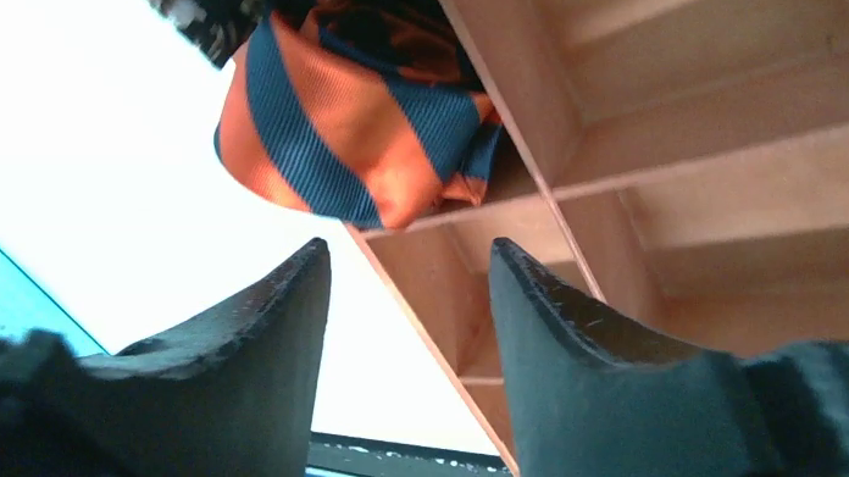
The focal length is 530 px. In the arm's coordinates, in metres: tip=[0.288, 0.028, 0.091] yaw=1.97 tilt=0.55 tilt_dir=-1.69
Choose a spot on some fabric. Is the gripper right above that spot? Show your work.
Fabric: at (358, 132)
Spot straight below the gripper: (452, 192)
Offset right in the image ~ -0.018 m
Offset up in the image ~ 0.029 m
Image right, in the arm's axes = (cos(yaw), sin(yaw)) = (cos(1.97), sin(1.97)) = (-0.389, 0.921)
Image up, in the arm's axes = (-sin(yaw), cos(yaw)) = (-0.921, -0.389)
Move = offset right * image right + offset up * image up = -0.018 * (-0.389, 0.921) + 0.029 * (-0.921, -0.389) = (-0.020, -0.028) m
Goal = tip + move = (0.288, 0.028) + (-0.020, -0.028) = (0.268, 0.000) m
Distance to move = sqrt((-0.020)**2 + (-0.028)**2) = 0.034 m
Lined up (within 0.02 m)? 0.034 >= 0.02, so no
